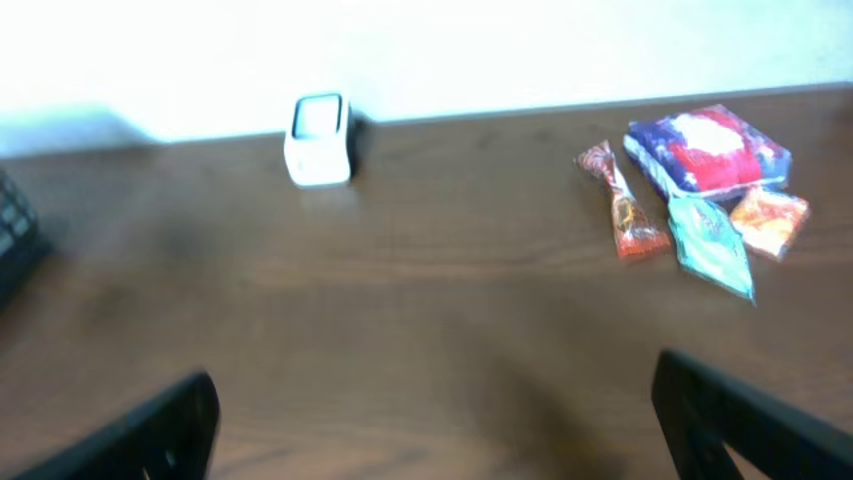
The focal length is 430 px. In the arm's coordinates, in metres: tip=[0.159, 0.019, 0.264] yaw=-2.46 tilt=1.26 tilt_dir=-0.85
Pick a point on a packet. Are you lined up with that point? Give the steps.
Packet: at (641, 239)
Spot straight below the gripper: below the picture
Offset right in the picture ≈ 0.198 m
Offset up in the picture ≈ 0.287 m
Picture right, in the arm's axes = (cos(yaw), sin(yaw)) = (cos(-2.46), sin(-2.46)) = (-0.777, -0.630)
Picture up, in the arm's axes = (-sin(yaw), cos(yaw)) = (0.630, -0.777)
Move = offset right × picture right + offset up × picture up = 0.198 × (-0.777, -0.630) + 0.287 × (0.630, -0.777) = (0.027, -0.348) m
Goal = tip + move = (0.159, 0.019) + (0.027, -0.348) = (0.186, -0.329) m
Distance to move = √(0.027² + (-0.348)²) = 0.349 m
Lined up (within 0.02 m)? 0.349 ≥ 0.02, so no
